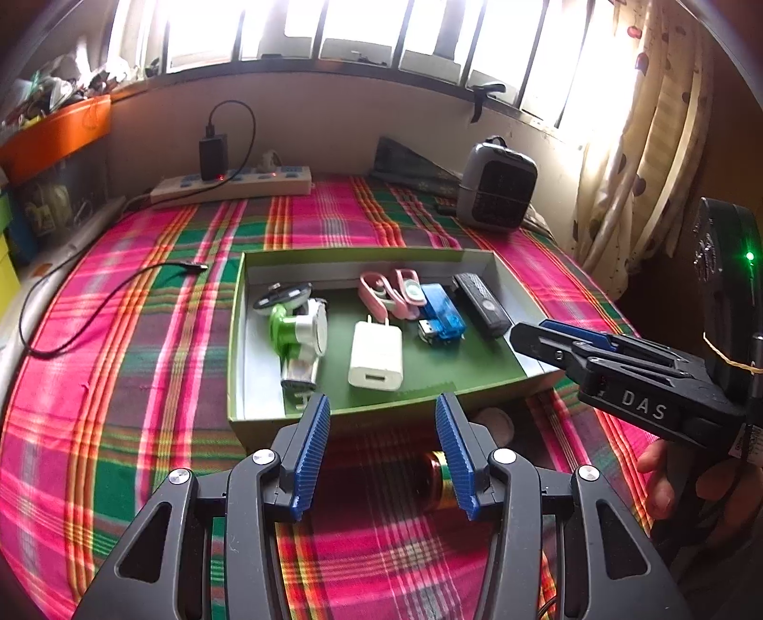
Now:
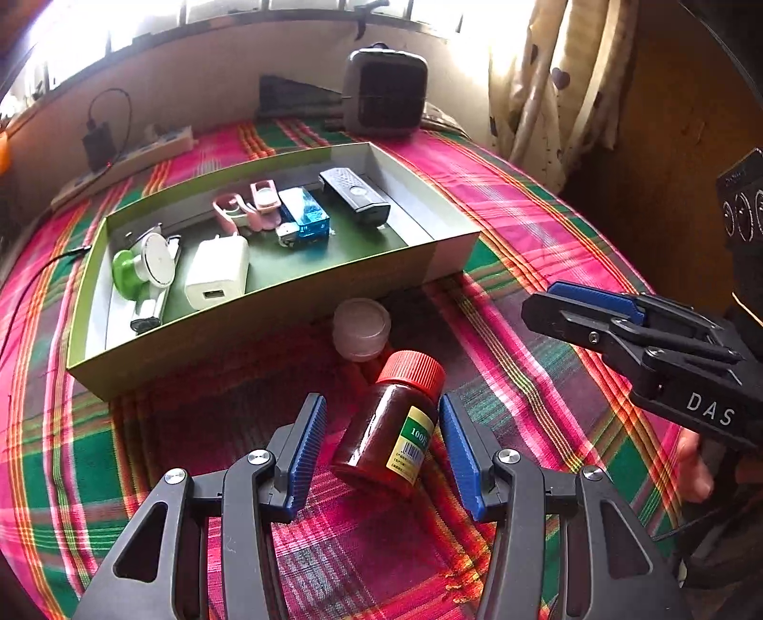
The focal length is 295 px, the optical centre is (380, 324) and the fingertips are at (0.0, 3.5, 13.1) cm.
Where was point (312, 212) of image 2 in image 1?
[452, 316]
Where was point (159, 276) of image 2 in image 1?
[321, 345]
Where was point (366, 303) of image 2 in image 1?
[500, 414]
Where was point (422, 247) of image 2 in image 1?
[541, 376]
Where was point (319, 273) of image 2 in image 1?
[476, 391]
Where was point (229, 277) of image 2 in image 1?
[395, 369]
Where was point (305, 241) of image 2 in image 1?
[442, 341]
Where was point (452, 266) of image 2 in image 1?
[549, 385]
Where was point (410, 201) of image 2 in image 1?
[519, 314]
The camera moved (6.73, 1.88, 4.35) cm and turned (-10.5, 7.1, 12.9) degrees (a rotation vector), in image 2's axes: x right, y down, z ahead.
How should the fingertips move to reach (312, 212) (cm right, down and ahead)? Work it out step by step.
In image 1: (452, 316)
Lens distortion: too large to triangulate
Depth by eye ≈ 18.5 cm
Right of the camera ≈ -4.6 cm
Down from the camera ≈ -7.5 cm
From the fingertips = (right, down, depth) - fingertips = (-4.6, -7.5, 18.5) - (0.0, 3.5, 13.1) = (-4.6, -11.0, 5.4) cm
Is that point where the fingertips would close? no
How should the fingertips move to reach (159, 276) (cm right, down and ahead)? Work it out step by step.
In image 1: (321, 345)
Lens distortion: too large to triangulate
Depth by eye ≈ 13.1 cm
Right of the camera ≈ -12.6 cm
Down from the camera ≈ -2.7 cm
From the fingertips = (right, down, depth) - fingertips = (-12.6, -2.7, 13.1) - (0.0, 3.5, 13.1) = (-12.6, -6.2, 0.0) cm
Is that point where the fingertips would close? no
